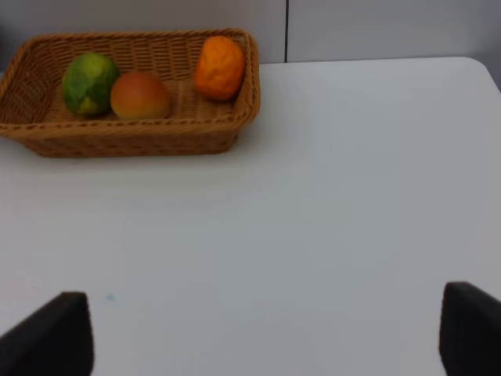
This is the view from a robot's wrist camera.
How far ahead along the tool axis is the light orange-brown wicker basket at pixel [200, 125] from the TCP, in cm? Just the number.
37
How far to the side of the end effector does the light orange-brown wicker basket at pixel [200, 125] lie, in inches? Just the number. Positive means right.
-2
